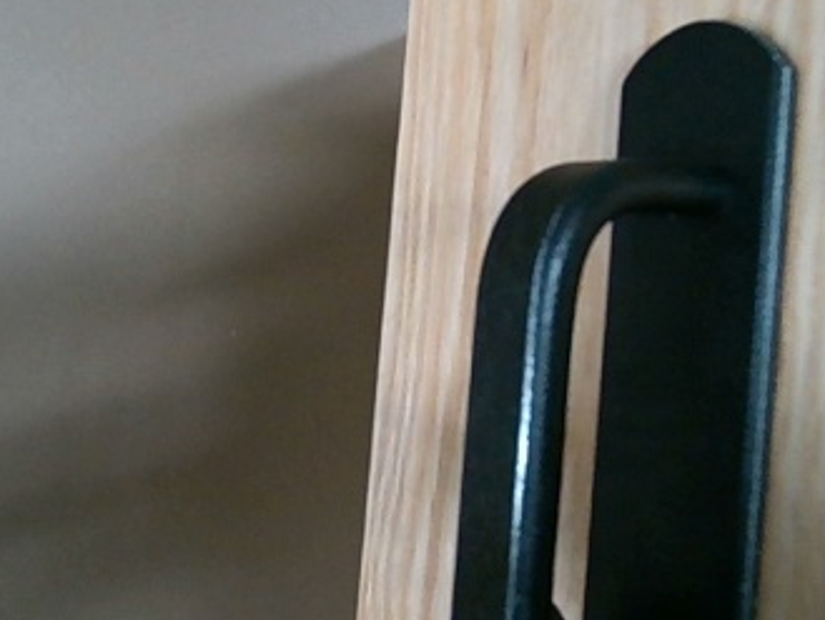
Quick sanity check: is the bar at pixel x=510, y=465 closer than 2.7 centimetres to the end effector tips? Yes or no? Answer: No
